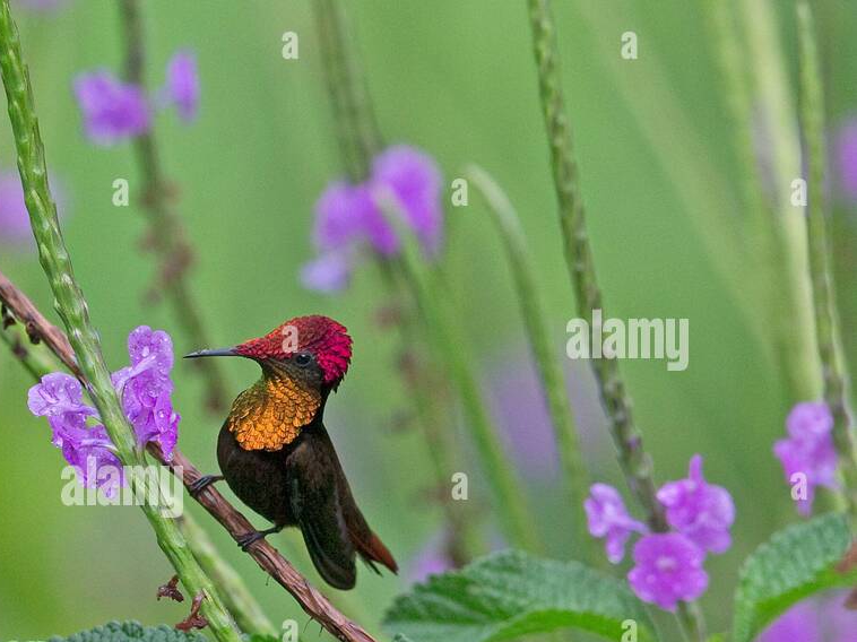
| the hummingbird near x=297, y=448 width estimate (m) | 0.032 |
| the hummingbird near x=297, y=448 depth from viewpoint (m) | 0.496 |
